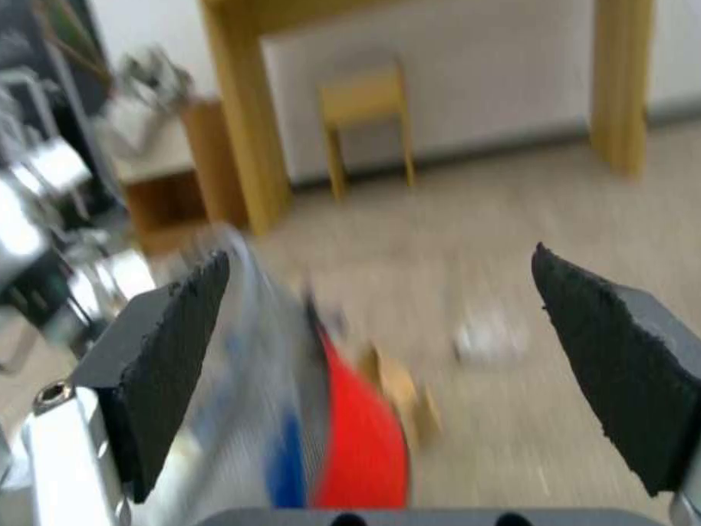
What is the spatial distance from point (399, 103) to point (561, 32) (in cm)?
69.7

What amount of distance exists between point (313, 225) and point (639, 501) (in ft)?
4.152

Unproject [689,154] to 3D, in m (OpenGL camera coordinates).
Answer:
(1.249, 0.299, -1.380)

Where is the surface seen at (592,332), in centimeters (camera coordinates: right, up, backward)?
(6.2, -1.3, -9.5)

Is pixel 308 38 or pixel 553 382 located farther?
pixel 308 38

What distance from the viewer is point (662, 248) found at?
3.136 feet

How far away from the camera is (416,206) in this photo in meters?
1.514

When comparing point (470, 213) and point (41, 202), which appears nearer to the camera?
point (41, 202)

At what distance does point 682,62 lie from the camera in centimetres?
145.8

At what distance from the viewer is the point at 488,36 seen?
1583 mm

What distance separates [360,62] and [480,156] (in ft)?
2.103

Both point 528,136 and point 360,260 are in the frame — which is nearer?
point 360,260

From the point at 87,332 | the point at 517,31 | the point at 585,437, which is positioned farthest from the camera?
the point at 517,31

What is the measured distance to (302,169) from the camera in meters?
1.944

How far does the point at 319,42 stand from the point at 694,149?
153.3 centimetres

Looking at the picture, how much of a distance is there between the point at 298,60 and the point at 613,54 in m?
1.263

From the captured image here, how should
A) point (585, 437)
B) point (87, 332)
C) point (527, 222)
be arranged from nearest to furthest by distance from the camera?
point (87, 332) < point (585, 437) < point (527, 222)

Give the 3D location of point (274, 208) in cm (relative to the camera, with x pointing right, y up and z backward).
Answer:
(-33.3, 18.0, -165.5)

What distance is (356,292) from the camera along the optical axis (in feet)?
3.566

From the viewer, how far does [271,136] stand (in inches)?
64.67

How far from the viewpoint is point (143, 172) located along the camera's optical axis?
1.436 metres

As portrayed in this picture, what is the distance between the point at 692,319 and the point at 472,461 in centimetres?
52.6

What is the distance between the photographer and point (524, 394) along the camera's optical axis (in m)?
0.677
